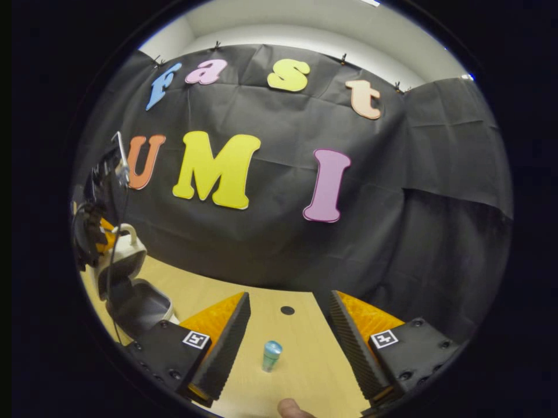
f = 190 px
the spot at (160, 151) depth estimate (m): 0.67
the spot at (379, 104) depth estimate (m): 0.73
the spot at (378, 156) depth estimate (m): 0.76
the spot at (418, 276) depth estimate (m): 0.65
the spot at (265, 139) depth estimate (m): 0.70
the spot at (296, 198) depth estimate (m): 0.72
